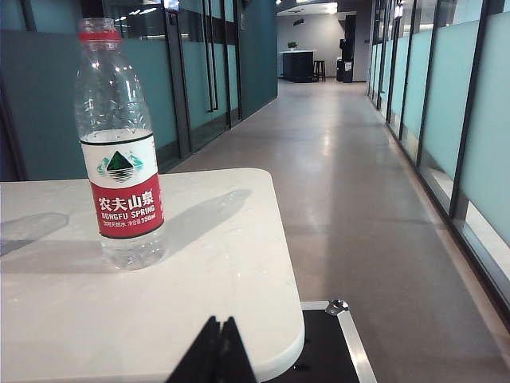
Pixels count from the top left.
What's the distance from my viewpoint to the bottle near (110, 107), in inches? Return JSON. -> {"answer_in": 12.1}
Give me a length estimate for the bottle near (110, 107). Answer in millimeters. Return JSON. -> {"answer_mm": 225}
